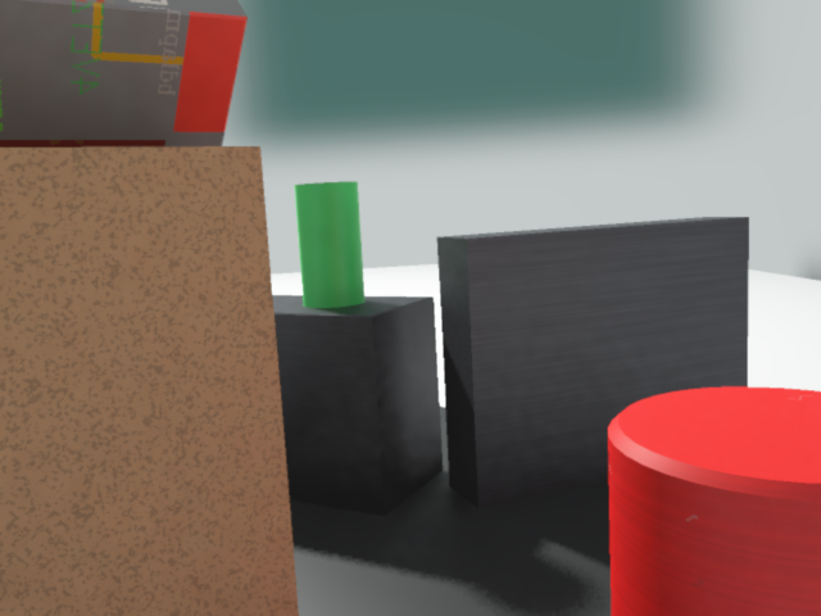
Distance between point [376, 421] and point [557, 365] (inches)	2.6
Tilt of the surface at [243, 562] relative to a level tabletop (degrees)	90
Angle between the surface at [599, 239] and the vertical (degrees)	0
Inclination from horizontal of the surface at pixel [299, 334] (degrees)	90
